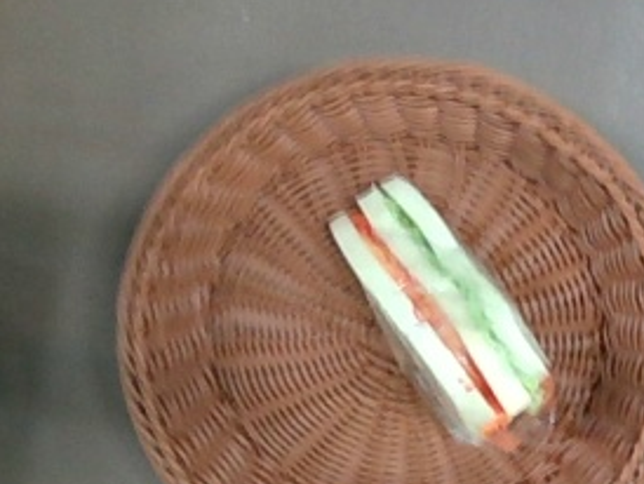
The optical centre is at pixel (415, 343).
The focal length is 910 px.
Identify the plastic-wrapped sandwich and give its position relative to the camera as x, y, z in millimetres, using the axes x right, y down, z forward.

(22, -1, 411)

